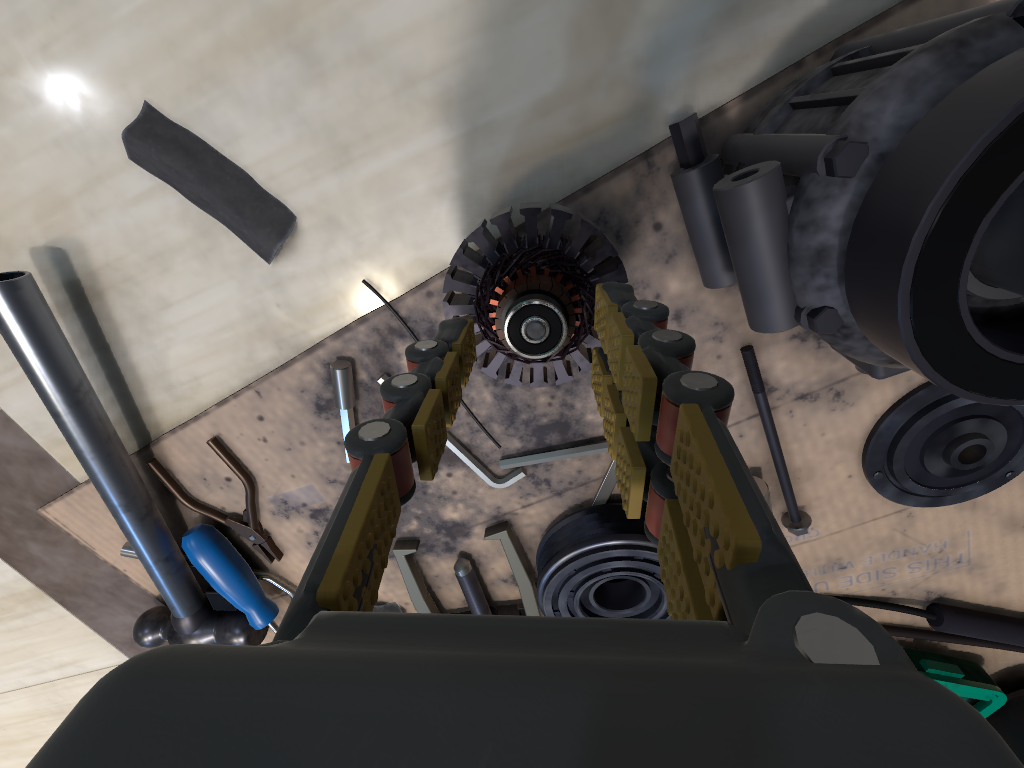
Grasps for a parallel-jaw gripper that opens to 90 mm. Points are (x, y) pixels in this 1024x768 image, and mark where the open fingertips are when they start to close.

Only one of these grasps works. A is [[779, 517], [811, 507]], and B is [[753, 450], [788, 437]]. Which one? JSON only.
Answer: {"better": "B", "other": "off_balance"}

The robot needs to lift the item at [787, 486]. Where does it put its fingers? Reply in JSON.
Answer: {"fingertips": [[748, 449], [793, 434]]}

